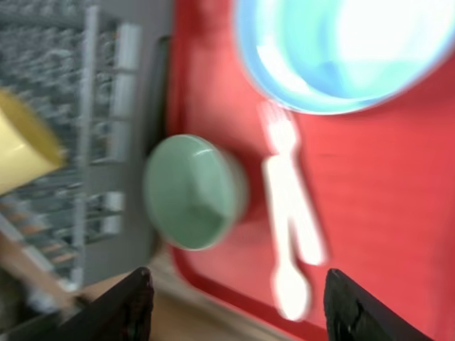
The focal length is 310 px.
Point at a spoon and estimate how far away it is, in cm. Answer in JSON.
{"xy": [290, 285], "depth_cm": 29.5}
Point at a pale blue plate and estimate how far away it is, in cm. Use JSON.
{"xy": [336, 53], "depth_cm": 25.4}
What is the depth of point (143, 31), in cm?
32.5
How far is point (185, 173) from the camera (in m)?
0.36
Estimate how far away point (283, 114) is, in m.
0.29
